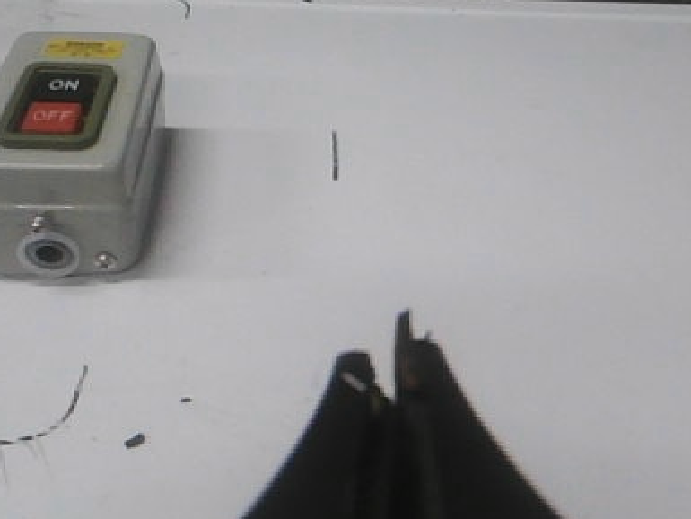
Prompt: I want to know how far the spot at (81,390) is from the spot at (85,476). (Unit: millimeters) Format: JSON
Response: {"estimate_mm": 32}

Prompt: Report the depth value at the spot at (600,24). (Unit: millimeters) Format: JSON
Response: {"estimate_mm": 504}

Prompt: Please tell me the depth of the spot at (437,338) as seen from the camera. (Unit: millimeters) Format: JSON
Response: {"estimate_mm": 315}

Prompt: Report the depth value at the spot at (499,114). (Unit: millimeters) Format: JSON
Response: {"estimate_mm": 426}

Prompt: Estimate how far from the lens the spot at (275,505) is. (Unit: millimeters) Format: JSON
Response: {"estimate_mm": 79}

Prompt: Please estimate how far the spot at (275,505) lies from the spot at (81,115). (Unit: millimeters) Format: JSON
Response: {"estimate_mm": 259}

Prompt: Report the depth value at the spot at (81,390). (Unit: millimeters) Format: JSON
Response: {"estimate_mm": 291}

